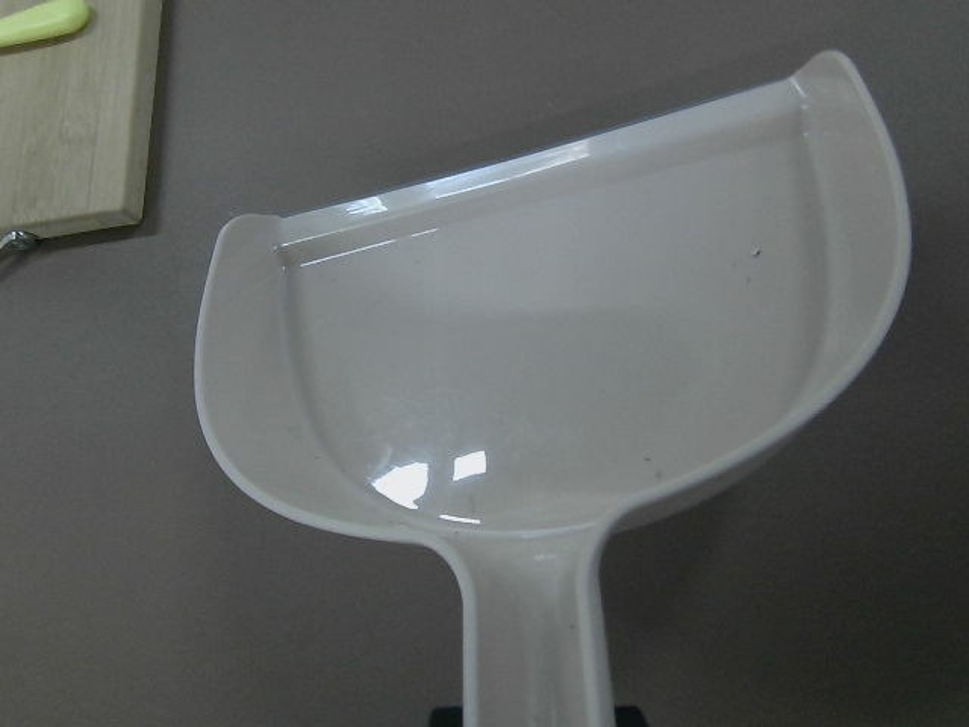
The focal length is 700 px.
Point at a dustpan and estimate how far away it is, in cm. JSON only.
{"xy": [500, 364], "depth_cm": 27.8}
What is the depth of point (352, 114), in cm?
36.2
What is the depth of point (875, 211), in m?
0.228
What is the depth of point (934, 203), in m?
0.298
